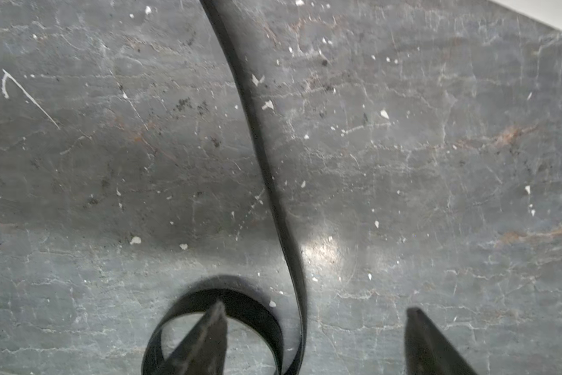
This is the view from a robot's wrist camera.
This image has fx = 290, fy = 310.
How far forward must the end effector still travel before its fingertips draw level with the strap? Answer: I'd say 0.147 m.
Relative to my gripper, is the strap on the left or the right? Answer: Easy: left.
